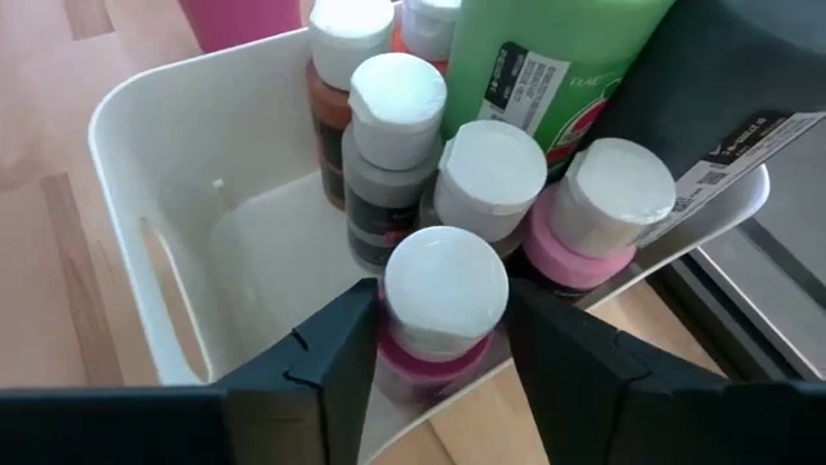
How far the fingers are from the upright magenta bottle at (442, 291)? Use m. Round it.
Approximately 0.02 m
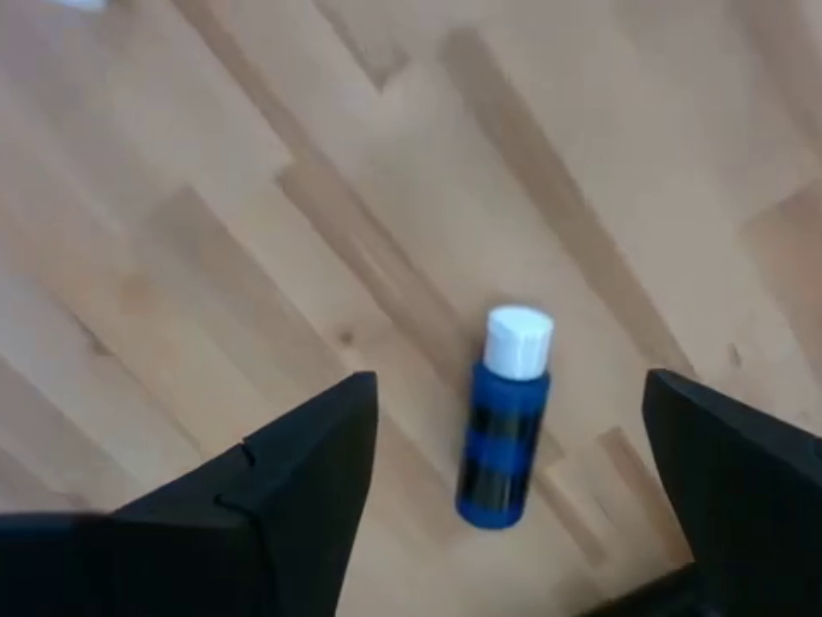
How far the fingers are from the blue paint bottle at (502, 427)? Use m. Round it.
Approximately 0.13 m
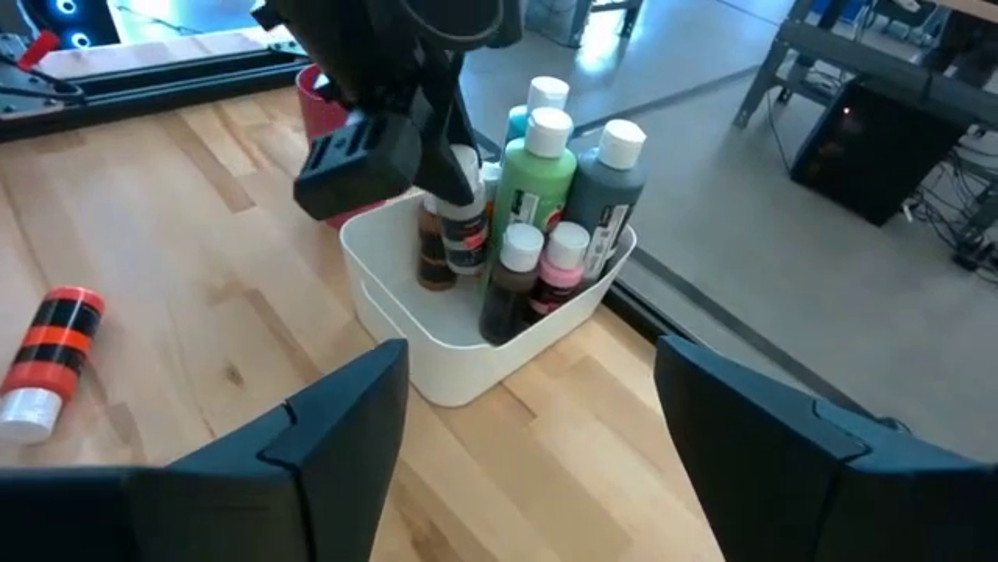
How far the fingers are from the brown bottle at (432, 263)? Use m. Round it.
Approximately 0.30 m
